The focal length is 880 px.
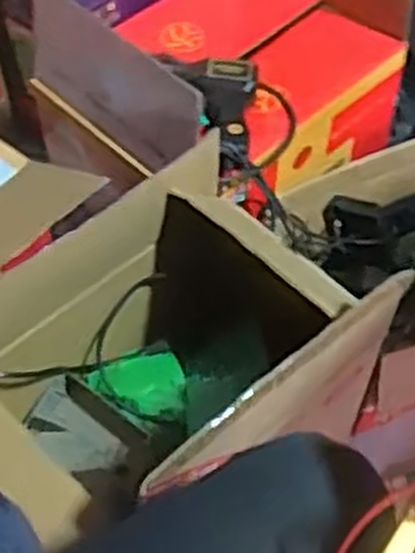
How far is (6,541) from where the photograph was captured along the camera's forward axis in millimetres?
390

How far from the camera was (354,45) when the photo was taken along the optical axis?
3.587 ft

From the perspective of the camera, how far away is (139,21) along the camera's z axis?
1.10m

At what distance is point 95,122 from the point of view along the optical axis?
3.172ft

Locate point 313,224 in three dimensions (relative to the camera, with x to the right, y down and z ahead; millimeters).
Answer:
(132, -65, 1090)

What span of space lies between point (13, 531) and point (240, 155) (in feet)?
2.03

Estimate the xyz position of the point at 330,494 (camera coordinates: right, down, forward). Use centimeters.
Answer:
(7.7, 13.5, 54.6)

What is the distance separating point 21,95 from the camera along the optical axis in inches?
50.50

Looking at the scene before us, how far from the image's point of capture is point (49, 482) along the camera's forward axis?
76.3cm

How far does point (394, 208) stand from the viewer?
1.16 m

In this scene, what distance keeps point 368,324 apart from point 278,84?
1.347 ft

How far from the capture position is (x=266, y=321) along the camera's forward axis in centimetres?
99.8

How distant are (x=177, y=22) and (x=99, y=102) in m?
0.21

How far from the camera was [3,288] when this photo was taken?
77.8 centimetres

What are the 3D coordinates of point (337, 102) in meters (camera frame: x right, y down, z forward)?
(0.155, -0.206, 1.039)

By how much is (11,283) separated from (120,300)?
0.17 meters
